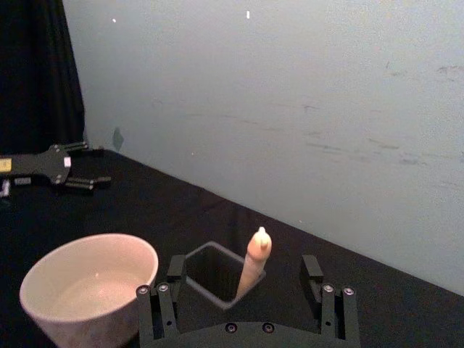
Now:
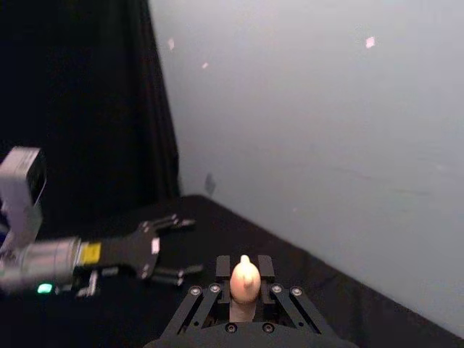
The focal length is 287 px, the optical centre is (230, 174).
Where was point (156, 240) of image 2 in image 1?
[68, 158]
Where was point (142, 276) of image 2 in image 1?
[56, 182]
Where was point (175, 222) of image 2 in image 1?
[85, 146]
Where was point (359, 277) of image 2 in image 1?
[240, 201]
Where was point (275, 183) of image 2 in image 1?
[177, 131]
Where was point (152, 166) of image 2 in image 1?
[54, 121]
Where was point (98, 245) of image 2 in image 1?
[9, 159]
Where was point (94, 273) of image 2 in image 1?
[6, 181]
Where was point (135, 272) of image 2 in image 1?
[48, 179]
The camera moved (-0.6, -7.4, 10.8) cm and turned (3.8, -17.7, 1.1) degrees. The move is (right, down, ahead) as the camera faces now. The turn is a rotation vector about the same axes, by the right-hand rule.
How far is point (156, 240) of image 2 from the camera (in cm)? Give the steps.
Match in image 1: (68, 158)
Lens distortion: small
Corrected for the turn = (68, 158) rotated by (-3.8, 17.7, -1.1) degrees = (170, 180)
Shift in y = 180 - 240 = -60 px
Pixels from centre = 180 - 174 = 6 px
Depth = (focal length × move down - pixels from centre × move ahead) / shift = (287 × (-7.4) - 6 × 10.8) / (-60) = (-2123.8 - 64.8) / (-60) = -2188.6 / (-60) = 36.5 cm
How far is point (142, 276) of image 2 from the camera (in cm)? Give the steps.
Match in image 1: (56, 182)
Lens distortion: small
Corrected for the turn = (56, 182) rotated by (-3.8, 17.7, -1.1) degrees = (161, 201)
Shift in y = 201 - 276 = -75 px
Pixels from centre = 201 - 174 = 27 px
Depth = (focal length × move down - pixels from centre × move ahead) / shift = (287 × (-7.4) - 27 × 10.8) / (-75) = (-2123.8 - 291.6) / (-75) = -2415.4 / (-75) = 32.2 cm
